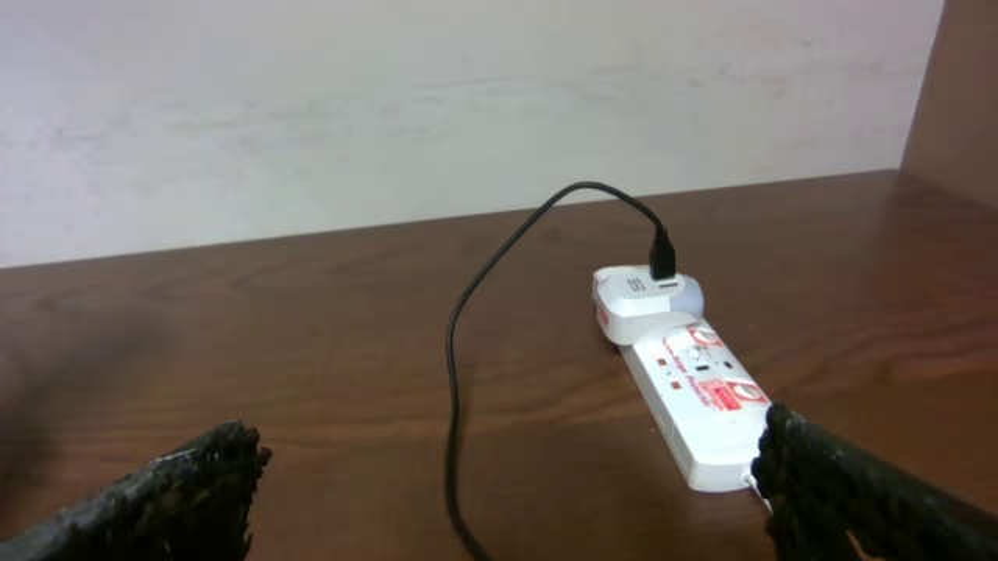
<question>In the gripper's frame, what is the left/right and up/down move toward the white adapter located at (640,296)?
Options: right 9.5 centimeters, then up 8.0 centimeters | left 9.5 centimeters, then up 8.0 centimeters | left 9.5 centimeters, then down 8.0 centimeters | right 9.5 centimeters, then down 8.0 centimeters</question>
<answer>right 9.5 centimeters, then down 8.0 centimeters</answer>
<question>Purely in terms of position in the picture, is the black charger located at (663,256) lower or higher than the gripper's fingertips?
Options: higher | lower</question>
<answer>higher</answer>
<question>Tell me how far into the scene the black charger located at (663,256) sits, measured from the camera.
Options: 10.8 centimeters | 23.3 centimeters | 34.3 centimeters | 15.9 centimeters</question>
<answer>34.3 centimeters</answer>
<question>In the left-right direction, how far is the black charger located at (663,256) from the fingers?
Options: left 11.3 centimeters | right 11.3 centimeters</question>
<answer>right 11.3 centimeters</answer>
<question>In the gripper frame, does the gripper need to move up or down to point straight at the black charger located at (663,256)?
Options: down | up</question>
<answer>down</answer>
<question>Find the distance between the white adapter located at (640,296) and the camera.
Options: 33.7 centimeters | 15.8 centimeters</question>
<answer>33.7 centimeters</answer>
